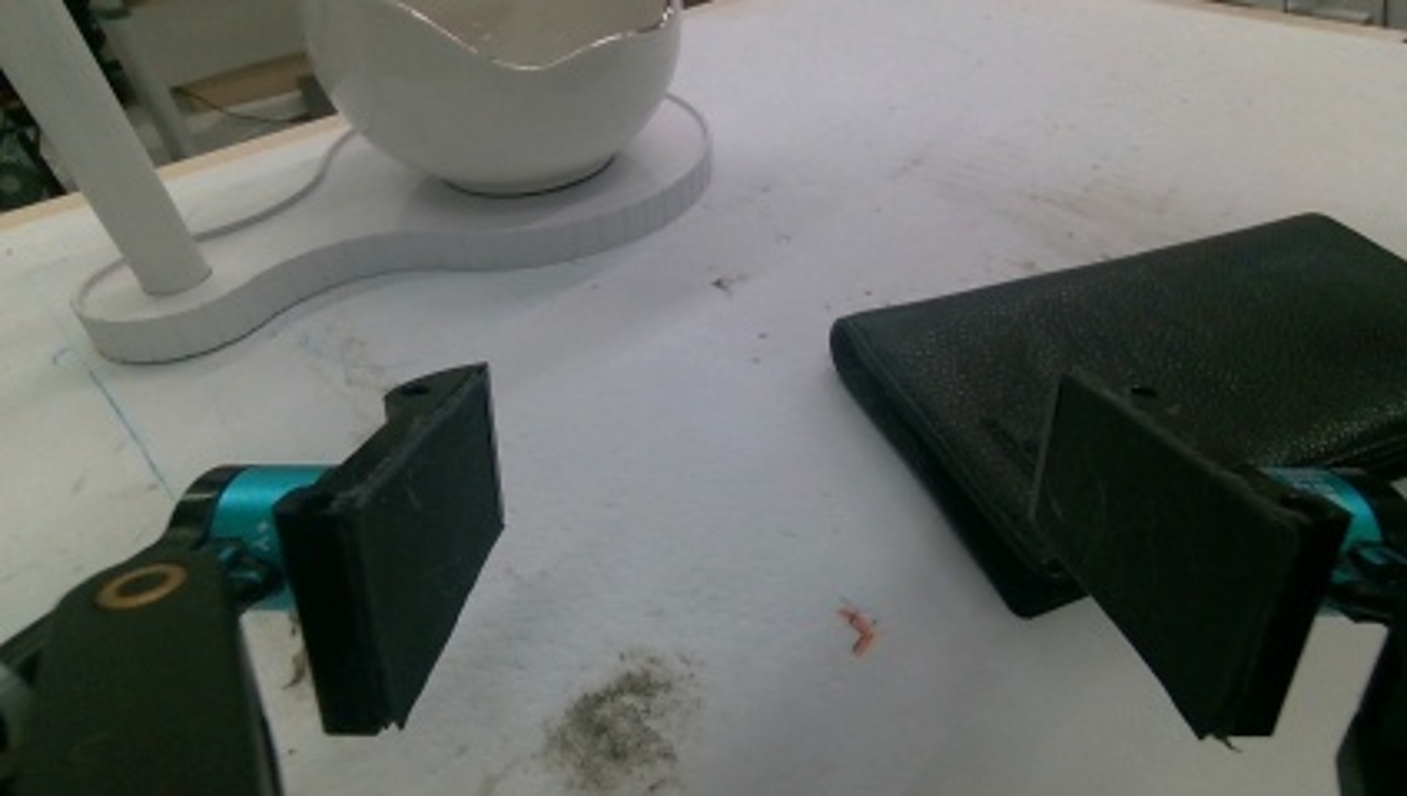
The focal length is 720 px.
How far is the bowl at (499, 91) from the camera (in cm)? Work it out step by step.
Real span ≈ 11.5 cm
Opposite edges: (330, 97), (662, 97)
Span in pixels = 662 - 330 = 332 px
Depth = focal length · real span / span in pixels = 720 · 11.5 / 332 = 24.9 cm
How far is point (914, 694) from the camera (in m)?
0.142
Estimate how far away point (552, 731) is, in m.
0.137
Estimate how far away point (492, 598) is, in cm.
15.9
